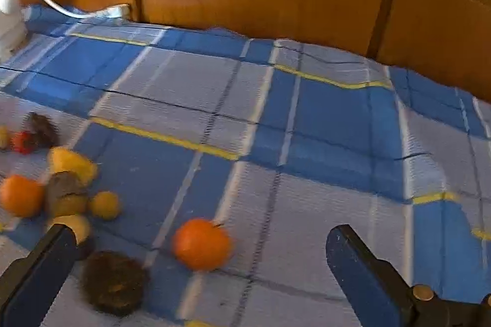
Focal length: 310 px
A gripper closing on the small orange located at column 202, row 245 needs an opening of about 1.6 inches.
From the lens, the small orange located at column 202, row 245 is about 7.9 inches away.
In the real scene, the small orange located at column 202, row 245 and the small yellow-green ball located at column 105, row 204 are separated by 3.5 inches, point to point.
